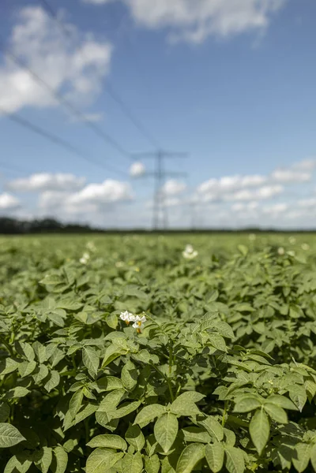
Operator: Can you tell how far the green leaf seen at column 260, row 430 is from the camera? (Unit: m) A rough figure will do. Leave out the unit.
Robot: 0.74
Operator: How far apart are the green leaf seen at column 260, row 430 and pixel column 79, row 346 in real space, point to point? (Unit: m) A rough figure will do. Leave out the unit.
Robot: 0.34
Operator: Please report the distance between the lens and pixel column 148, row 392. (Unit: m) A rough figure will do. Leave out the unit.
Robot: 0.90
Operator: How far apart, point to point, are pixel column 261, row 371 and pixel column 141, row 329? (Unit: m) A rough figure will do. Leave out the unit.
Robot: 0.23
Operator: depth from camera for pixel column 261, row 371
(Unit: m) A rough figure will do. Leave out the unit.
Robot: 0.89
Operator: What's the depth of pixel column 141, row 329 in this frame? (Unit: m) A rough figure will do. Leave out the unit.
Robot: 0.98
